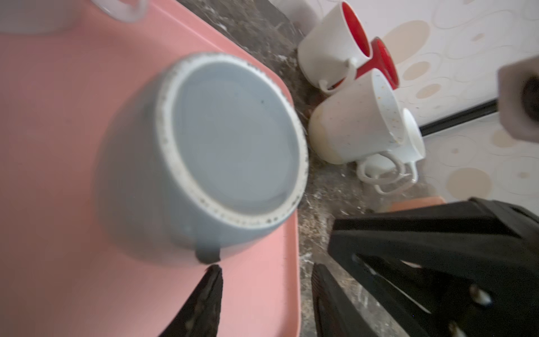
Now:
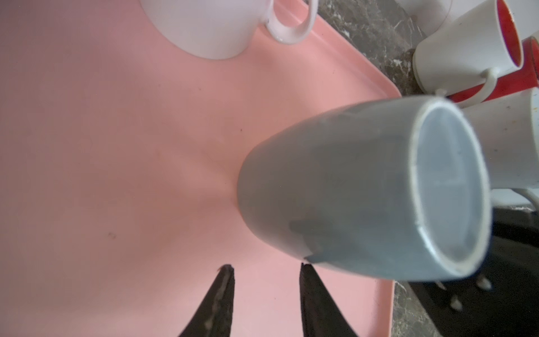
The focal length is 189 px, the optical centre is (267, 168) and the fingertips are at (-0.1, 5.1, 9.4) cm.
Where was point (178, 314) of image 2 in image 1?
out of view
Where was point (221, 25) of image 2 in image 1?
out of view
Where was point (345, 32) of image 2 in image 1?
[221, 25]
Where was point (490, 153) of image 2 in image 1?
[355, 123]
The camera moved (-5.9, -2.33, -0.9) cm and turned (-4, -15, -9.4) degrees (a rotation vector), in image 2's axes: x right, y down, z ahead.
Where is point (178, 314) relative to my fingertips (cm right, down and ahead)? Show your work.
Same point in image 1: out of view, so can't triangulate
Depth by eye ≈ 10.9 cm
Right of the camera ≈ -5.1 cm
Down from the camera ≈ 7.9 cm
Offset = (right, down, depth) − fingertips = (-5.1, 7.9, 10.9) − (-0.1, 5.1, 9.4) = (-5.0, 2.8, 1.5) cm
Would closing now pinch that exact spot? no
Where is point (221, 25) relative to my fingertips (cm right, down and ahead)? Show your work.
Same point in image 1: out of view, so can't triangulate
Depth by eye ≈ 11.2 cm
Right of the camera ≈ -2.7 cm
Down from the camera ≈ -8.0 cm
Offset = (right, down, depth) − fingertips = (-2.7, -8.0, 11.2) − (-0.1, 5.1, 9.4) = (-2.6, -13.1, 1.8) cm
Would closing now pinch that exact spot? no
